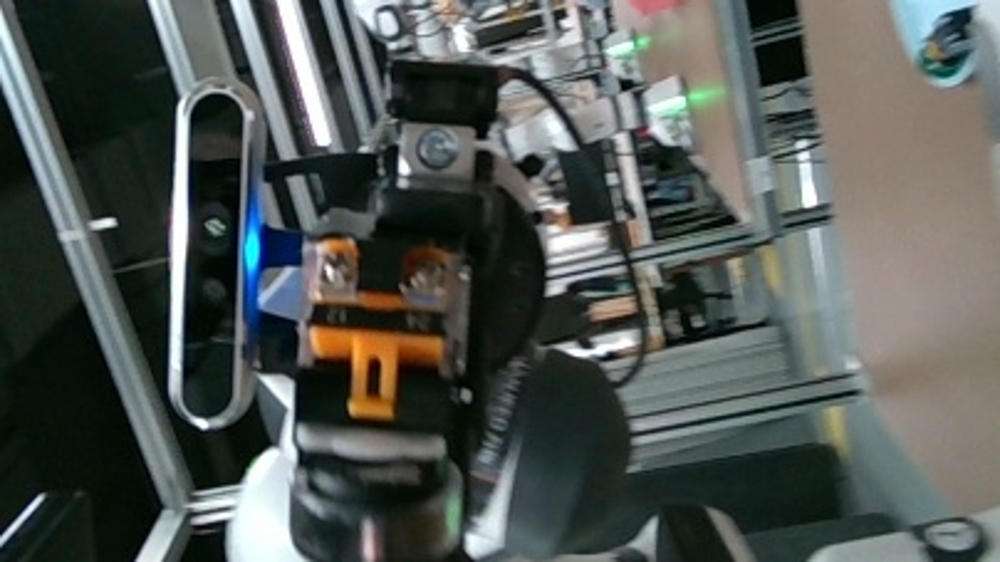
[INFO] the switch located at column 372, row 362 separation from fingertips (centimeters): 12.1
